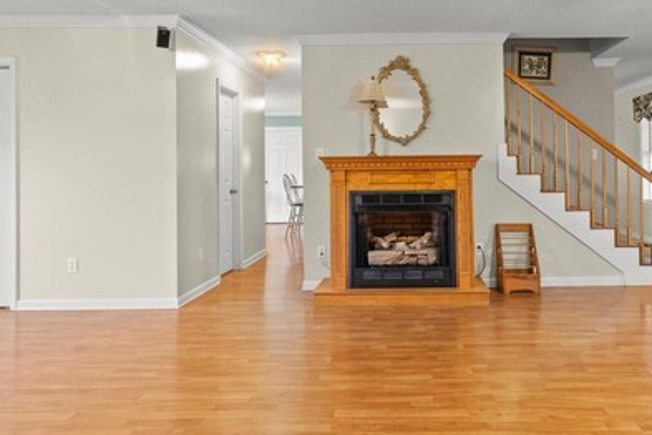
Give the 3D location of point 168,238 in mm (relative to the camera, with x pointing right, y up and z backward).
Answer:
(-1266, -152, -4835)

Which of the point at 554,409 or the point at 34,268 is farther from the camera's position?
the point at 34,268

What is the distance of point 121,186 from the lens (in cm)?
483

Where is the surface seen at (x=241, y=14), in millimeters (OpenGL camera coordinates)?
(-677, 1652, -4531)

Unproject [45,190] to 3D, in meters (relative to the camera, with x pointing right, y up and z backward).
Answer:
(-2.25, 0.24, -4.89)

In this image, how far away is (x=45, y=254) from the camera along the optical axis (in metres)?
4.93

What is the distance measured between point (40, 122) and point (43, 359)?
82.4 inches

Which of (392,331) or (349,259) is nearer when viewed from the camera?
(392,331)

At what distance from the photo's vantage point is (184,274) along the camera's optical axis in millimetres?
5049

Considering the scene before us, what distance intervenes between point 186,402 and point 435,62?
3.64 m

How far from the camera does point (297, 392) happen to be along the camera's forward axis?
2942mm

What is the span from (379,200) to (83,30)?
2800 mm

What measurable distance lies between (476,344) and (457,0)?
2462 millimetres

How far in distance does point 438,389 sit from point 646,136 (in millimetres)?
6903

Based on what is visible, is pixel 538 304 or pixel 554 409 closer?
pixel 554 409

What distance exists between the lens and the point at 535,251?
5.04 meters

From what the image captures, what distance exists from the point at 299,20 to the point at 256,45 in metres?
1.12

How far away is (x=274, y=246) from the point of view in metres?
8.68

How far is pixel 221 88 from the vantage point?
5988 mm

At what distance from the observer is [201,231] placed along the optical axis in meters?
5.39

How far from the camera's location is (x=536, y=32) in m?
4.87

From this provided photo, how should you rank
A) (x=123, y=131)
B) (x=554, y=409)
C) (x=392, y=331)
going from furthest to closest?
(x=123, y=131), (x=392, y=331), (x=554, y=409)

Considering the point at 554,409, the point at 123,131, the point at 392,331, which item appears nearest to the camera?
the point at 554,409
